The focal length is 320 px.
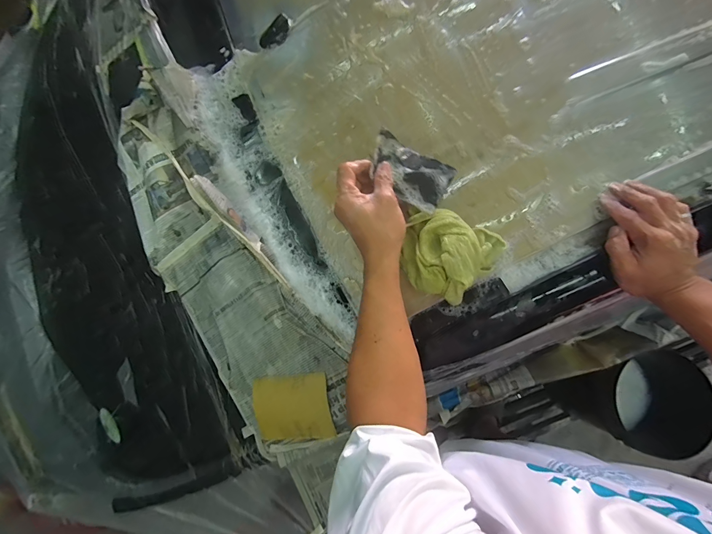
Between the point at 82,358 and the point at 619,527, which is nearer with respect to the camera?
the point at 619,527

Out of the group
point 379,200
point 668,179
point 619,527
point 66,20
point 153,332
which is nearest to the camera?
point 619,527

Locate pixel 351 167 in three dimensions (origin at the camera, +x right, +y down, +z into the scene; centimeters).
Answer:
(-0.5, -11.7, 38.0)

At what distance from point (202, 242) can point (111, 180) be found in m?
0.296

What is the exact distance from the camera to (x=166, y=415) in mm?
658

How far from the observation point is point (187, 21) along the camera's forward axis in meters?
0.613

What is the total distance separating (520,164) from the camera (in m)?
0.461

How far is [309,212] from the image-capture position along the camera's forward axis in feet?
1.712

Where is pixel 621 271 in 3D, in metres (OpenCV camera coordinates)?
(0.350, 0.007, 0.422)

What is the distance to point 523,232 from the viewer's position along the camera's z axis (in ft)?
1.498

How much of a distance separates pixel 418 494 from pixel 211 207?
0.458m

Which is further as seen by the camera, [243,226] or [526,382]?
[526,382]

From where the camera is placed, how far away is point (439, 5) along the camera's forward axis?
492 mm

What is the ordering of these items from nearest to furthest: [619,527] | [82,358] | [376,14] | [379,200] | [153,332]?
1. [619,527]
2. [379,200]
3. [376,14]
4. [153,332]
5. [82,358]

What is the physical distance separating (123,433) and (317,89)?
838 mm

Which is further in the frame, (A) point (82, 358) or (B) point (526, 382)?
(A) point (82, 358)

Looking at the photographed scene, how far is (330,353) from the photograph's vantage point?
51.5 centimetres

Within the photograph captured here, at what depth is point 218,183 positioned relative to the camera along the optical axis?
565mm

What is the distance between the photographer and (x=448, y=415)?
0.607 metres

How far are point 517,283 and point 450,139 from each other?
0.233 metres

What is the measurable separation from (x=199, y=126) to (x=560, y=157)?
58.4 centimetres

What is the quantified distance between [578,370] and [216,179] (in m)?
0.727

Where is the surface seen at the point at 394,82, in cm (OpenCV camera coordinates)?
(5.9, -28.1, 48.7)
